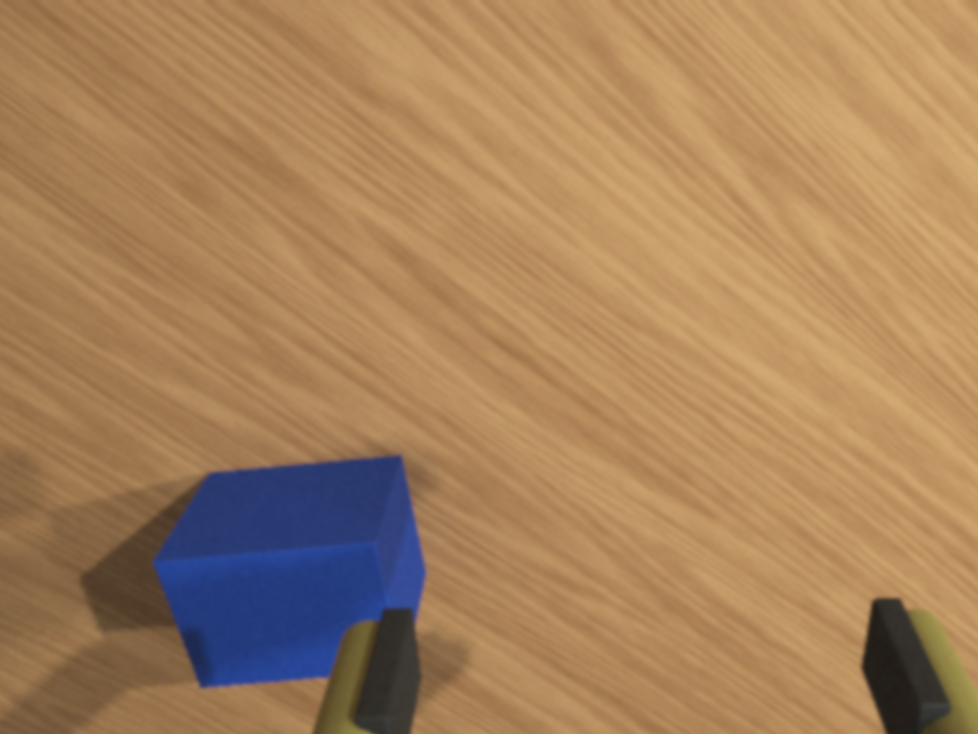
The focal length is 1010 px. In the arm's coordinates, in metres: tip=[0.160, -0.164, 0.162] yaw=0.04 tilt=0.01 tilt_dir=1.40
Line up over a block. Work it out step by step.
Block: at (288, 565)
Where the gripper would land: (615, 377)
Error right in the picture ≈ -0.078 m
Error up in the picture ≈ -0.028 m
Picture right, in the arm's axes = (cos(yaw), sin(yaw)) = (cos(0.04), sin(0.04)) = (0.999, 0.040)
Picture up, in the arm's axes = (-sin(yaw), cos(yaw)) = (-0.040, 0.999)
Move = error right * picture right + error up * picture up = -0.078 * (0.999, 0.040) + (-0.028) * (-0.040, 0.999) = (-0.077, -0.031) m
Target = tip + move = (0.160, -0.164) + (-0.077, -0.031) = (0.083, -0.195) m
Length of the move = sqrt((-0.077)^2 + (-0.031)^2) = 0.083 m
Lined up already (within 0.02 m)? 0.083 >= 0.02, so no
